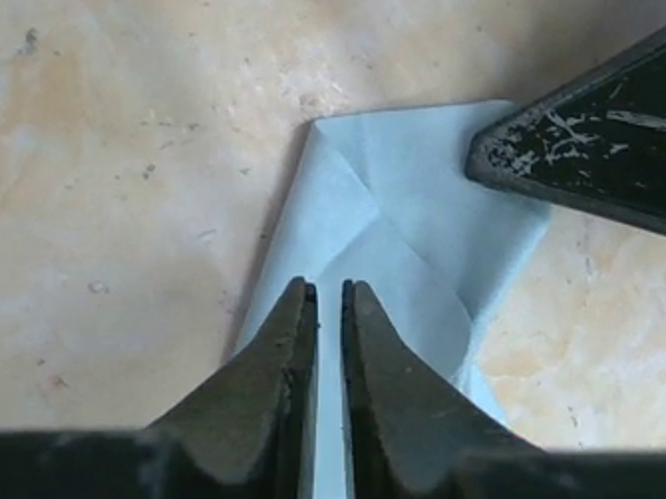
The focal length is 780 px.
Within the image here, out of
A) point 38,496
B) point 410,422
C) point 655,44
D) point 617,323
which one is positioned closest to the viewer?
point 38,496

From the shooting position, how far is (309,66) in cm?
18.8

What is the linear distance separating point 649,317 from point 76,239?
0.164 metres

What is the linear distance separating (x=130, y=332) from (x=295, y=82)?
0.071 m

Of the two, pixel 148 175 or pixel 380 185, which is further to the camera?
pixel 380 185

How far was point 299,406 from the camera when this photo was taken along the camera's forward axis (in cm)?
10.2

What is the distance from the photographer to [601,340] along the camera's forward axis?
227mm

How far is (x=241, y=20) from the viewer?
0.594 ft

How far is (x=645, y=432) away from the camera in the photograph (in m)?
0.235

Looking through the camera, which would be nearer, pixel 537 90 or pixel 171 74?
pixel 171 74

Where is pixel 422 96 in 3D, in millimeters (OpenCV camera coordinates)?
(23, -40, 199)

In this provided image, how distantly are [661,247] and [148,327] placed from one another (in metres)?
0.150

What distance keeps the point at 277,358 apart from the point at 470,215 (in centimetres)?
11.3

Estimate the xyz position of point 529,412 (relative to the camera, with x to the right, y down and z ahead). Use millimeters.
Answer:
(55, 45, 220)

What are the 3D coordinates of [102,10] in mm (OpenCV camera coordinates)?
(-52, -53, 170)

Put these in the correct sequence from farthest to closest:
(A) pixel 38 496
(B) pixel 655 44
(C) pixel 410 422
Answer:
(B) pixel 655 44 → (C) pixel 410 422 → (A) pixel 38 496

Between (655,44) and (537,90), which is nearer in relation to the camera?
(655,44)

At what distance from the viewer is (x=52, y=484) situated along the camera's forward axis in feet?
0.109

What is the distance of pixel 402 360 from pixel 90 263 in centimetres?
9.5

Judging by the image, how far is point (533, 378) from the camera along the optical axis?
0.219 meters

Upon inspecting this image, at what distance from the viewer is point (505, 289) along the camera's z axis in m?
0.213

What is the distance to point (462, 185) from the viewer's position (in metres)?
0.205

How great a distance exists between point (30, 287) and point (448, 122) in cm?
11.0
